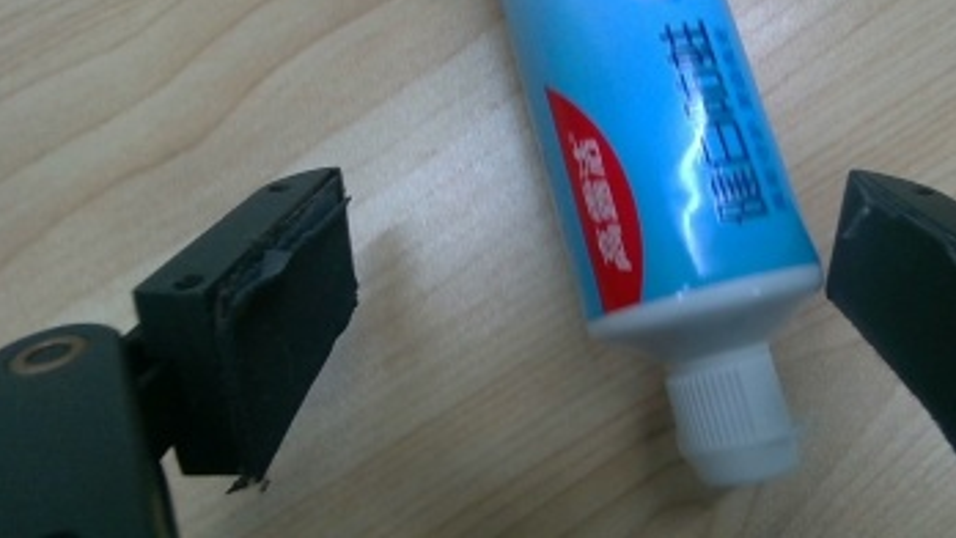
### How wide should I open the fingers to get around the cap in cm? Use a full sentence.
Edge to edge, the cap spans 1.6 centimetres.

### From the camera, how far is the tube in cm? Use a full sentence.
The z-distance from the camera to the tube is 8.1 centimetres.

